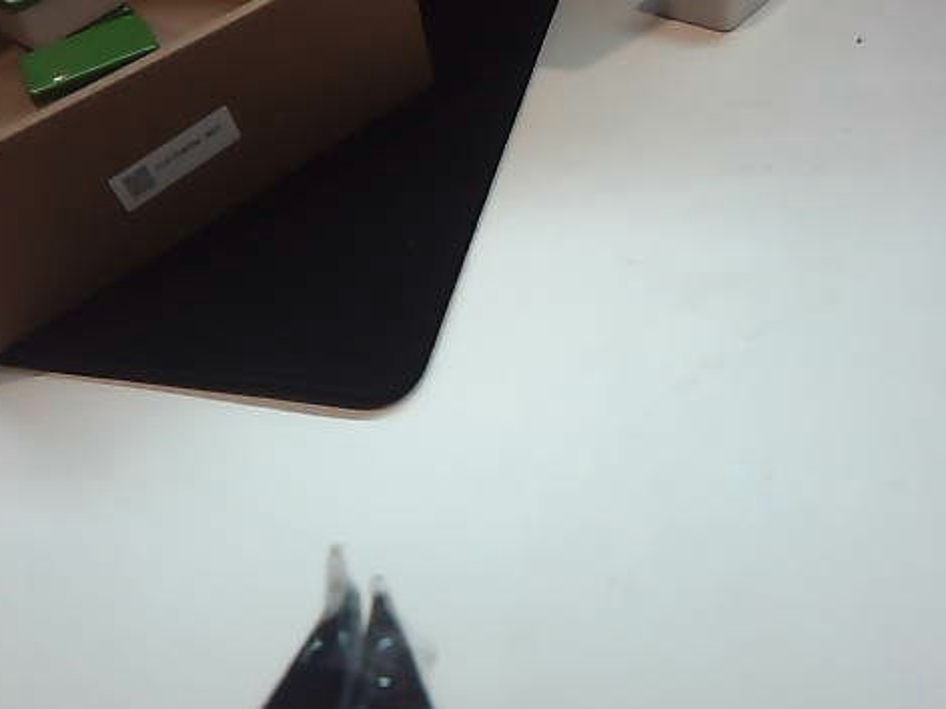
> What distance lies between the box at 177,159 and the tips of the gripper? Tell me briefly.
The distance separating the box at 177,159 from the fingertips is 206 millimeters.
